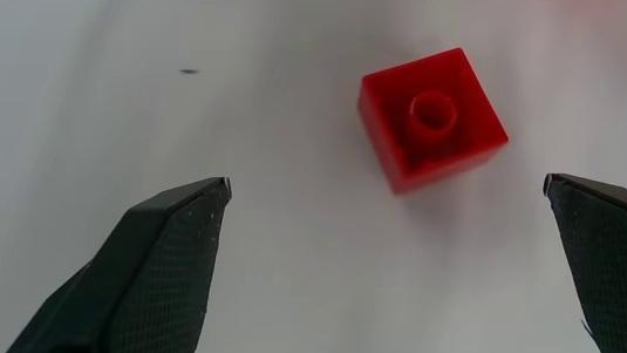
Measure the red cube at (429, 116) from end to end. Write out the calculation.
Physical size ≈ 3.6 cm
Edges: (371, 142), (484, 93)
Size in the image = √((484 - 371)² + (142 - 93)²) = 123 px
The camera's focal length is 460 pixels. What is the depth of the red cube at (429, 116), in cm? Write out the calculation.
Distance from the camera = focal length · physical size / size in the image = 460 · 3.6 / 123 = 13.5 cm
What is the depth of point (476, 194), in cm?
14.2
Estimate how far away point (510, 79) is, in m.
0.155
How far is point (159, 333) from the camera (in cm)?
6.8
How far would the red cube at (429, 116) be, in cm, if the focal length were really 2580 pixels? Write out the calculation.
Distance from the camera = focal length · physical size / size in the image = 2580 · 3.6 / 123 = 75.5 cm
